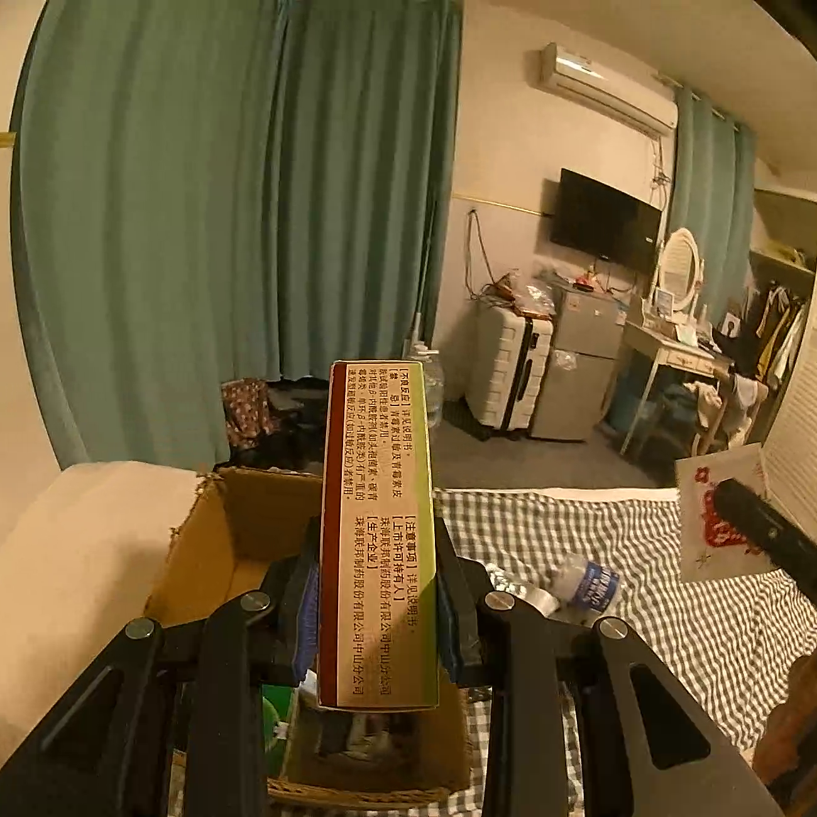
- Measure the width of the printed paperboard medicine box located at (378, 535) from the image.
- 2.9 cm
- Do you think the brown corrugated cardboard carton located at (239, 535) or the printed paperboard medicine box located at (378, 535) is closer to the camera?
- the printed paperboard medicine box
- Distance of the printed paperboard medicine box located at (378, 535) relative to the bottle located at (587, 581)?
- 40.0 cm
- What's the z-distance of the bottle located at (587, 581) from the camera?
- 37.5 cm
